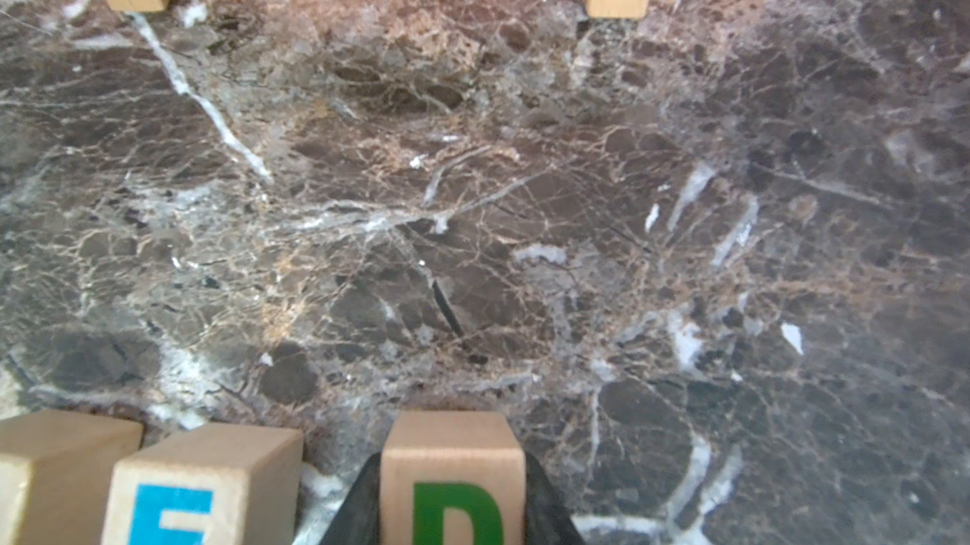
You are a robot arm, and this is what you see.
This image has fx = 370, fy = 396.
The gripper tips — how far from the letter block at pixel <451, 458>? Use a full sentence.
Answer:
The separation between the fingertips and the letter block at pixel <451, 458> measures 2.3 cm.
